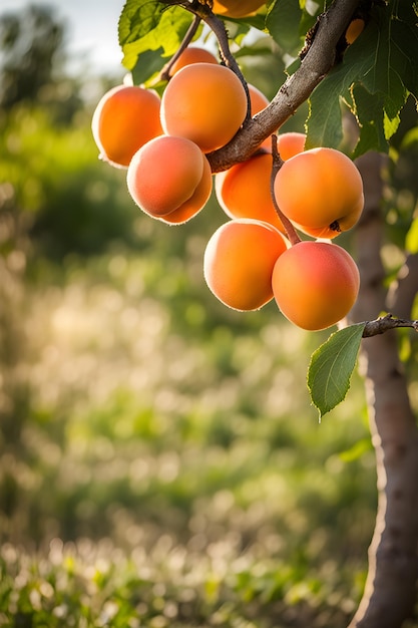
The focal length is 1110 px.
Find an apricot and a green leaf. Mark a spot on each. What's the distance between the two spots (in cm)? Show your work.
Apricot: pixel (243, 263), depth ≈ 58.6 cm
Green leaf: pixel (334, 367), depth ≈ 60.4 cm
Difference across the image ≈ 7.5 cm
Depth difference = 60.4 − 58.6 = 1.8 cm
Total distance = √(difference across the image² + depth difference²) = √(7.5² + 1.8²) = 7.7 cm
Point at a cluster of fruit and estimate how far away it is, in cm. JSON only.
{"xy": [239, 190], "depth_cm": 62.0}
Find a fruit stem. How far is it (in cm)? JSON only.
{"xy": [272, 190], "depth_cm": 59.6}
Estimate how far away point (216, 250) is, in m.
0.602
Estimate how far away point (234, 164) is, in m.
0.608
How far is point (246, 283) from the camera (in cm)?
58.8
